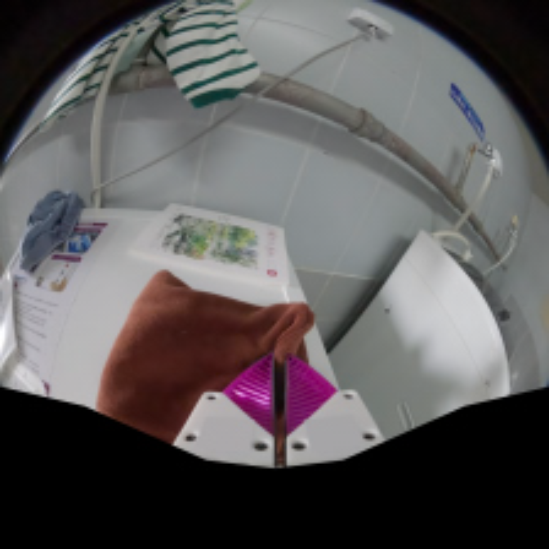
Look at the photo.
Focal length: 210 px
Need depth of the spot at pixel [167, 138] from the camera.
Estimated at 30.3 cm.
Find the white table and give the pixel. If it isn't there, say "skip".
[111, 275]
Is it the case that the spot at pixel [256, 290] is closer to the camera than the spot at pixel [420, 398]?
Yes.
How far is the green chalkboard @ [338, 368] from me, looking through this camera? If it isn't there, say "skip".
skip
